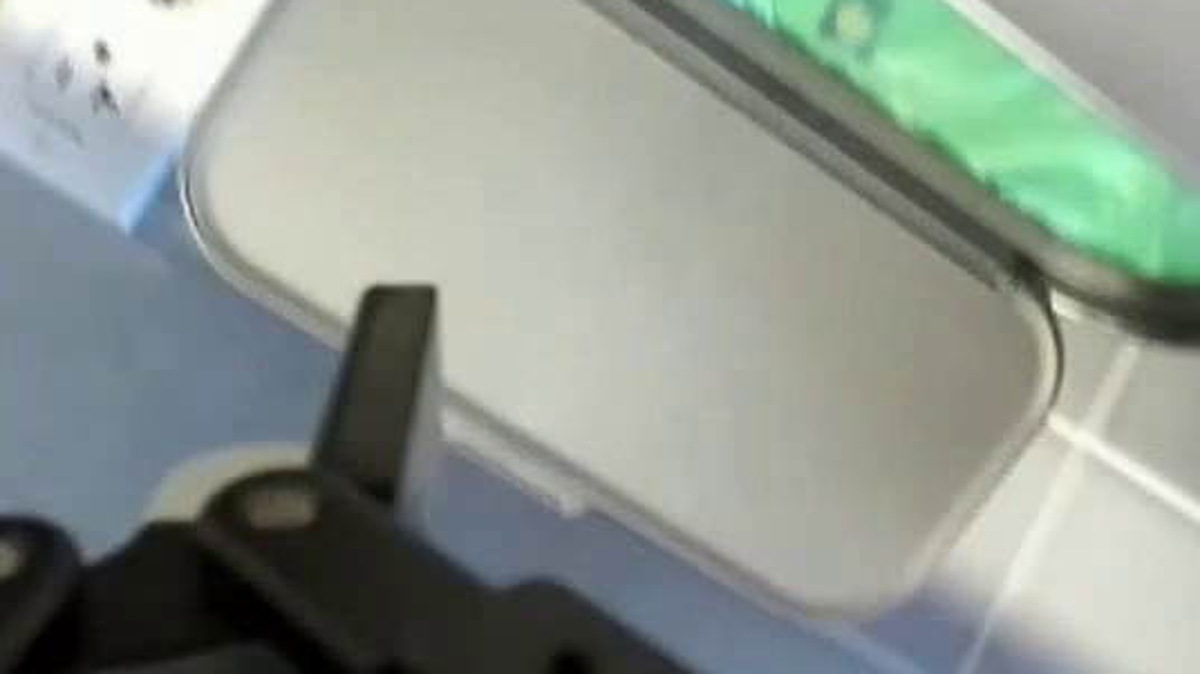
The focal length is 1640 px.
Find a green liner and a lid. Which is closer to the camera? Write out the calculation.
Green liner: at (889, 14), depth ≈ 32.7 cm
Lid: at (623, 240), depth ≈ 57.1 cm
Comparison: 32.7 < 57.1
Closer to the camera: green liner
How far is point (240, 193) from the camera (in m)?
0.54
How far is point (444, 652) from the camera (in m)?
0.09
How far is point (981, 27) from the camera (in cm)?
31.5
